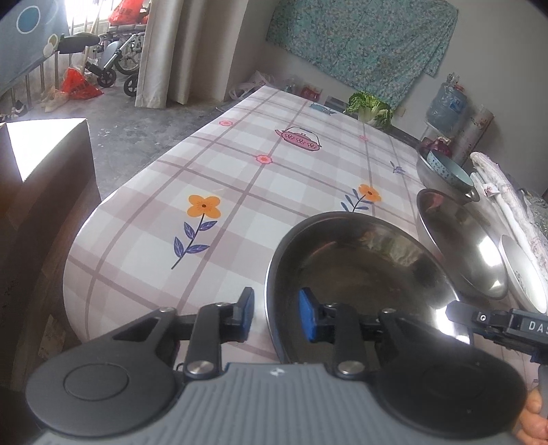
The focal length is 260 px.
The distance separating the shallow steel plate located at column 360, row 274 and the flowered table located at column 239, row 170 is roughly 173mm.
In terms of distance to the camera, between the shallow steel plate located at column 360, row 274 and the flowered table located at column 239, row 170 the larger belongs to the flowered table.
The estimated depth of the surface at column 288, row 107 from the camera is 484mm.
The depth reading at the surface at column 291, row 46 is 1687mm.
